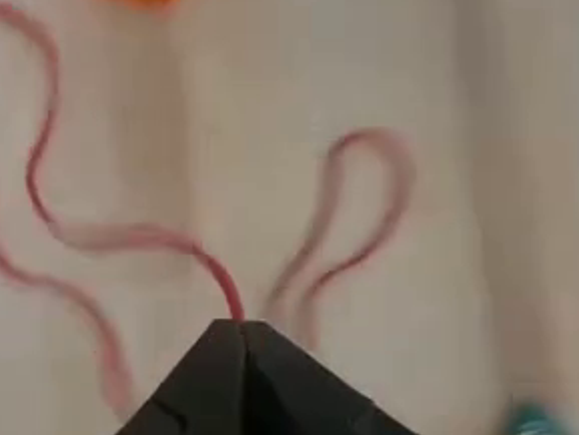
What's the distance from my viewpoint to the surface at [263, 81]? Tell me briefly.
221 mm or so.
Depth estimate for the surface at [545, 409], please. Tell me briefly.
Maybe 250 mm.
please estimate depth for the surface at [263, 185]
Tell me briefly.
About 213 mm.
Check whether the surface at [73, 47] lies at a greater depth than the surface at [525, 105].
no
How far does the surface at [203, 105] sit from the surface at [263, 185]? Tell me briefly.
Just about 32 mm.
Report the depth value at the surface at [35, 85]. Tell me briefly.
About 183 mm.
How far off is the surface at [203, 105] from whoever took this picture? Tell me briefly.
The depth is 208 mm.
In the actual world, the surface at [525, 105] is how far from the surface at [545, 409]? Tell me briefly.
Approximately 118 mm.
